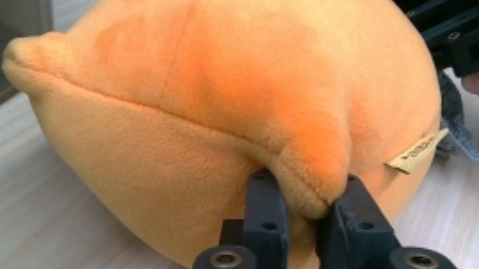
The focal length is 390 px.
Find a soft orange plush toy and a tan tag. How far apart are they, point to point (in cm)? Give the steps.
Soft orange plush toy: at (228, 72), depth ≈ 11.3 cm
Tan tag: at (406, 161), depth ≈ 11.8 cm
Gap in the image plane ≈ 6.0 cm
Depth gap = 11.8 − 11.3 = 0.5 cm
Straight-line distance = √(gap in the image plane² + depth gap²) = √(6.0² + 0.5²) = 6.0 cm
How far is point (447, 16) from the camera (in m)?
0.186
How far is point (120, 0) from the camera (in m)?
0.113
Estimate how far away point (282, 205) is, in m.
0.087
